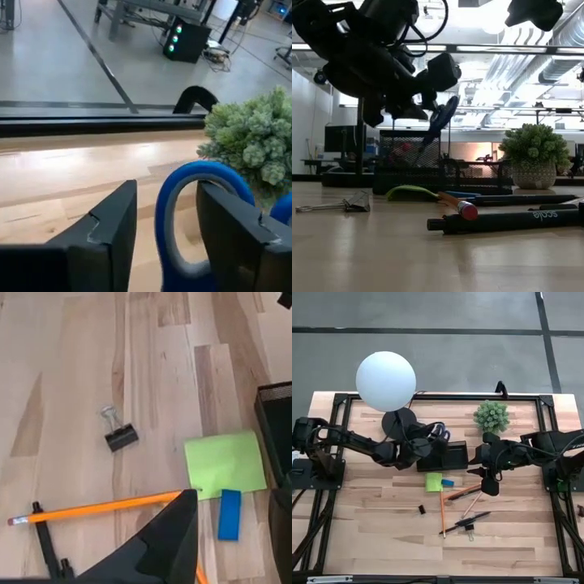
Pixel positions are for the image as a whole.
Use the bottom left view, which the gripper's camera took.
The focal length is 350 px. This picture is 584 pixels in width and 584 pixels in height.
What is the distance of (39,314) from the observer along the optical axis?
51.5 centimetres

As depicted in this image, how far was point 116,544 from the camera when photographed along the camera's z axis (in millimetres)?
342

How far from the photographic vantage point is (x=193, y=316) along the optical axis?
1.535 feet

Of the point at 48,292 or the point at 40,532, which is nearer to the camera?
the point at 40,532

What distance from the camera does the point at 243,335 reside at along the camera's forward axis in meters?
0.438

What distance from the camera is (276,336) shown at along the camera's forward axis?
1.404ft

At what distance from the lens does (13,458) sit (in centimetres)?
41.0

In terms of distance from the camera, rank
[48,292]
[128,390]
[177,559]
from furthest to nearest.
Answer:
[48,292] → [128,390] → [177,559]

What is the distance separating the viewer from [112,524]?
1.158 feet

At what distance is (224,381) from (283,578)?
0.345 metres

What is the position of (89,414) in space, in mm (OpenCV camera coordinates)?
(-63, -27, 421)

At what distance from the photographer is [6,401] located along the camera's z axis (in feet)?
1.475

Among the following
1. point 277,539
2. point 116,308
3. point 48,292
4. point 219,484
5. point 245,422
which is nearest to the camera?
point 277,539

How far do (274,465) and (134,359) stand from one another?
222mm

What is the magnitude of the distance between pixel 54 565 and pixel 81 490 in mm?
76

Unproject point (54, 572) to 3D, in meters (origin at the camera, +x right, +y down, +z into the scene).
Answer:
(-0.082, 0.123, 0.334)

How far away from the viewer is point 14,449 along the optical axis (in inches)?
16.33

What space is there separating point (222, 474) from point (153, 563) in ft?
0.956

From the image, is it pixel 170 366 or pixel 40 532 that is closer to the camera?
pixel 40 532

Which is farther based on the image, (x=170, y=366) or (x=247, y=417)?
(x=170, y=366)

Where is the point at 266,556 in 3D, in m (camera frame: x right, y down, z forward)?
(0.111, 0.110, 0.309)

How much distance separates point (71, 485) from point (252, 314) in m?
0.314

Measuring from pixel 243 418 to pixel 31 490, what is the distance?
9.40 inches
